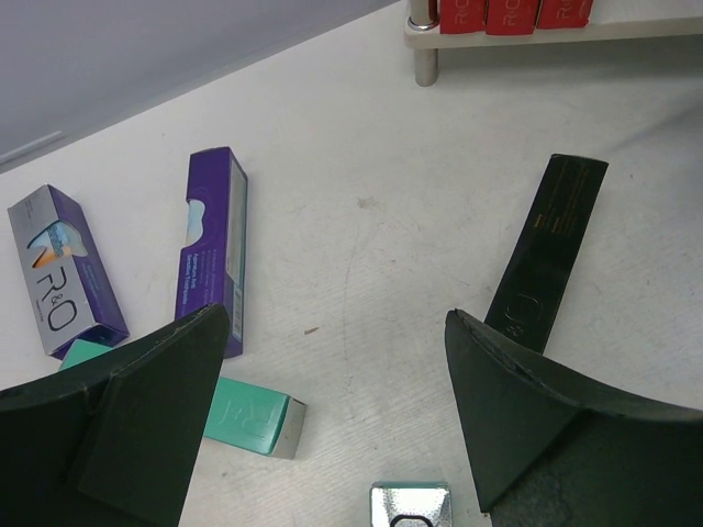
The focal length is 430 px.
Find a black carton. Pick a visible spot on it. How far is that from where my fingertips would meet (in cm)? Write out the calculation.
Where the fingertips would meet: pixel (334, 318), depth: about 14.9 cm
Black carton: pixel (549, 253), depth: about 29.5 cm
Forward = object depth - fingertip depth = 29.5 - 14.9 = 14.6 cm
Right of the fingertips: about 14.3 cm
Down from the fingertips: about -2.8 cm
Straight-line distance = sqrt(forward^2 + right^2 + down^2) = sqrt(14.6^2 + 14.3^2 + (-2.8)^2) = 20.6 cm
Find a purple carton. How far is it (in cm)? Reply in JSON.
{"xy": [214, 248], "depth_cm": 34.9}
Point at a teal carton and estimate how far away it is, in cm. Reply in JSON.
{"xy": [247, 418], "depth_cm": 28.1}
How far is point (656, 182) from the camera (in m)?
0.357
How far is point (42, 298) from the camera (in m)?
0.370
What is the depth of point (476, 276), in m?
0.349
